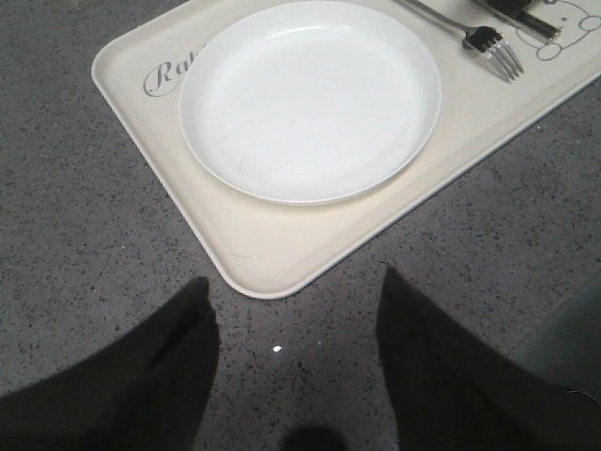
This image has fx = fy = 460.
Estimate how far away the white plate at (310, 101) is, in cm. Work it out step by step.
Physical size ≈ 18.1 cm
Edge pixels: (180, 101), (439, 101)
Size in the image = 439 - 180 = 259 px
Depth = focal length * physical size / size in the image = 460 * 18.1 / 259 = 32.1 cm
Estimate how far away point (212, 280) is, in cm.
28.4
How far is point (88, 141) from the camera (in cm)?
34.8
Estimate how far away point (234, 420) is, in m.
0.243
